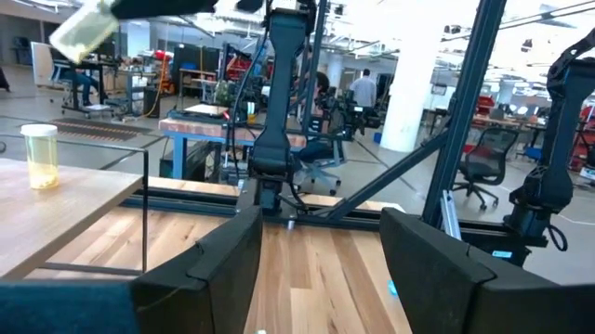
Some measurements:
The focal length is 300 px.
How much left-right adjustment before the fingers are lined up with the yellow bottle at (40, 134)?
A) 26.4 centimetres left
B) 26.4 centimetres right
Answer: A
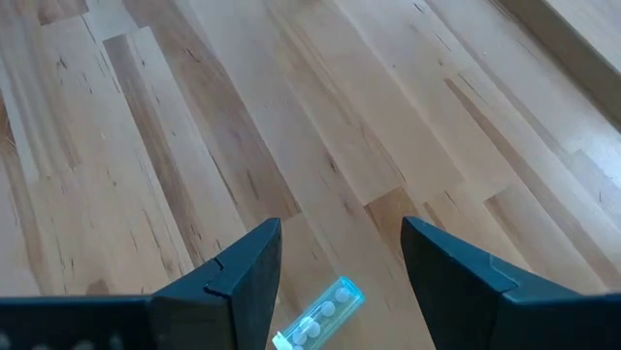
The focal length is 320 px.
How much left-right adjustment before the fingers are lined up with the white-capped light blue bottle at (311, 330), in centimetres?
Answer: 1.4 centimetres left.
